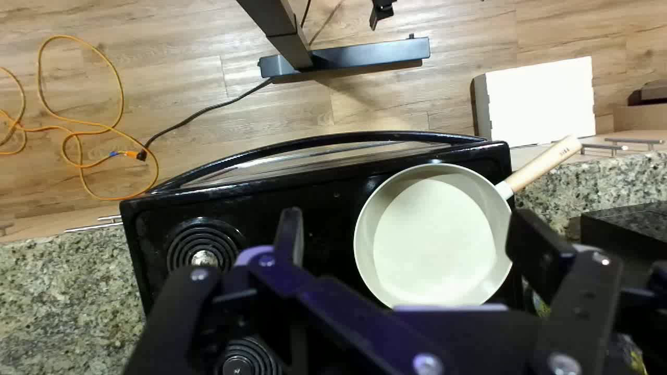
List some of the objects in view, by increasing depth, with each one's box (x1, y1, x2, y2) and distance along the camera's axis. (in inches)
1. white frying pan: [354, 135, 582, 308], 28.5 in
2. black electric stove: [120, 131, 511, 314], 29.1 in
3. black metal stand: [237, 0, 430, 83], 52.8 in
4. white foam block: [474, 57, 596, 147], 56.5 in
5. brown cardboard box: [613, 103, 667, 132], 56.5 in

